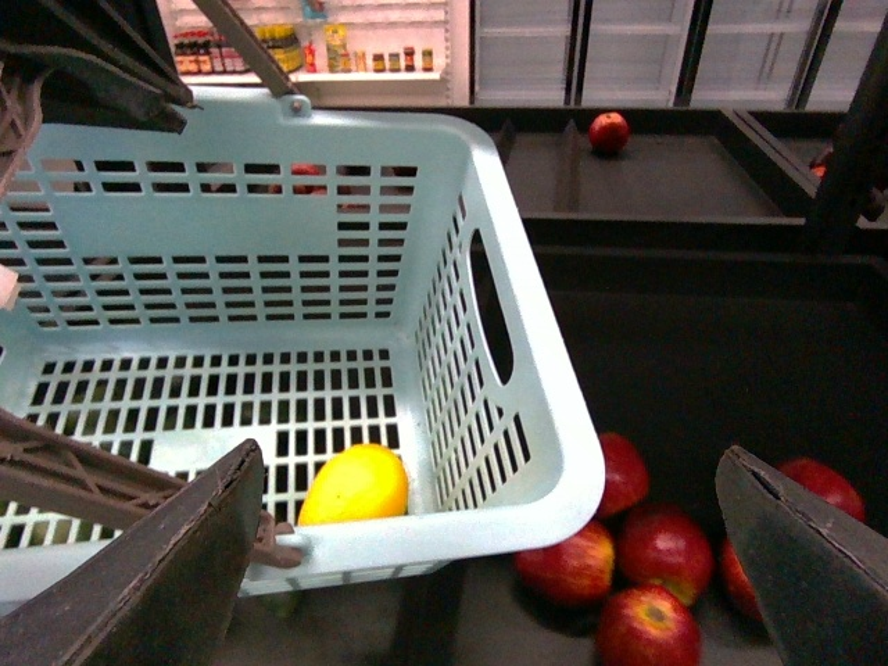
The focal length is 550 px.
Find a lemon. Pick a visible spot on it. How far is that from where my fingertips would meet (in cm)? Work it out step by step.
Where the fingertips would meet: at (487, 463), depth: about 10.0 cm
Lemon: at (362, 482), depth: about 34.0 cm
Ahead = object depth - fingertip depth = 34.0 - 10.0 = 24.0 cm
Right of the fingertips: about -5.8 cm
Down from the fingertips: about 6.5 cm
Distance = sqrt(ahead^2 + right^2 + down^2) = sqrt(24.0^2 + (-5.8)^2 + 6.5^2) = 25.5 cm
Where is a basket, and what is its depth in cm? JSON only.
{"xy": [219, 294], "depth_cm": 42.8}
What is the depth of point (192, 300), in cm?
42.9
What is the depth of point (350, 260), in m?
0.424
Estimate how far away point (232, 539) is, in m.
0.086
